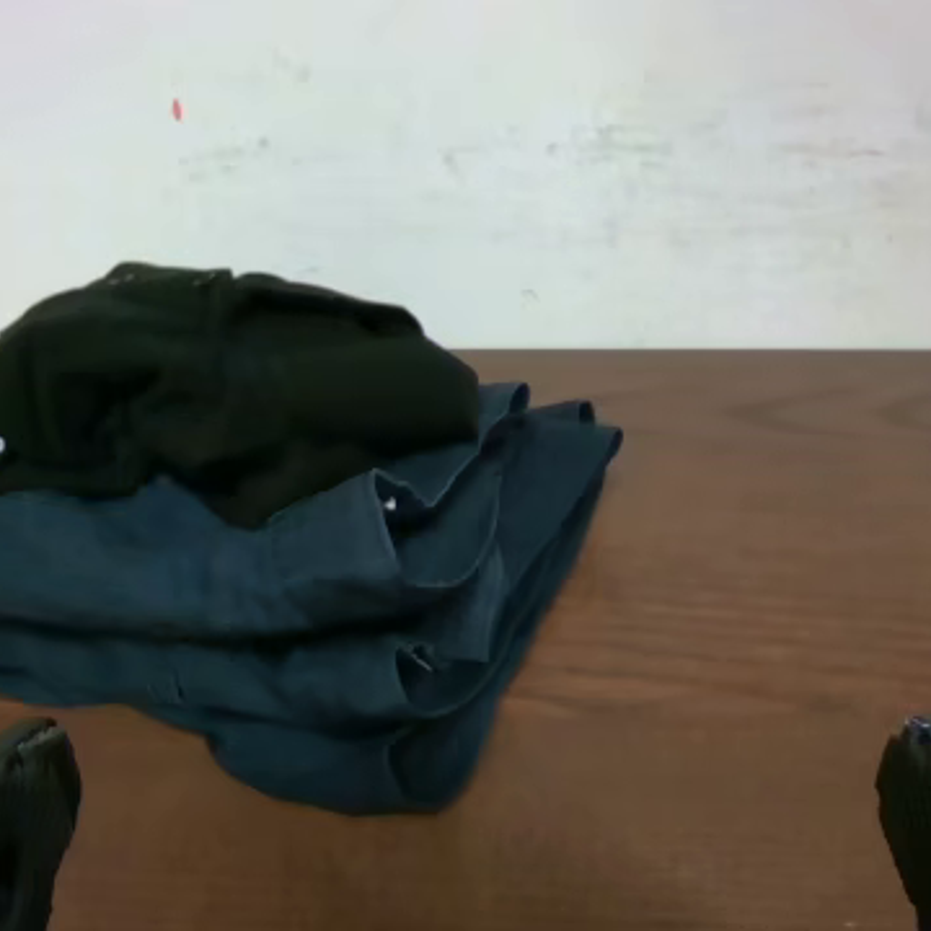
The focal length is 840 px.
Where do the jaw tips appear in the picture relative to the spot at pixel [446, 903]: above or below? above
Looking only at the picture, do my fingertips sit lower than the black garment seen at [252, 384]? yes
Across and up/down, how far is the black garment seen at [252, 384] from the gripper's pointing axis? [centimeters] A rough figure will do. 9 centimeters left; 4 centimeters down
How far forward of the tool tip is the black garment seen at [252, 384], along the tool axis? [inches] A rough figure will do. roughly 9 inches
